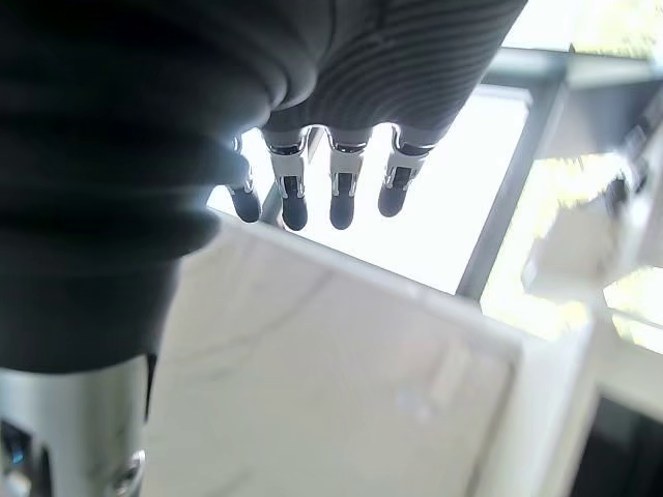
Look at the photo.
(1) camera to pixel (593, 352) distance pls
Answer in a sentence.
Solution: The distance from the camera to pixel (593, 352) comes out to 59.9 centimeters.
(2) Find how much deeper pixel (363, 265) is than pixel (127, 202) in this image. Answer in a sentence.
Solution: Pixel (363, 265) is farther from the camera than pixel (127, 202) by 117.6 centimeters.
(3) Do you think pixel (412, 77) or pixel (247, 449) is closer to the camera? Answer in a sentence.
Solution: Of the two, pixel (412, 77) and pixel (247, 449), the one nearest the camera is pixel (412, 77).
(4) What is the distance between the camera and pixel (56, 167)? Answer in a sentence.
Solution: Pixel (56, 167) lies at roughly 4.1 centimeters from the camera.
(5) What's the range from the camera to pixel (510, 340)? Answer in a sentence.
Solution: Along the camera's viewing axis, pixel (510, 340) is 106.6 centimeters out.
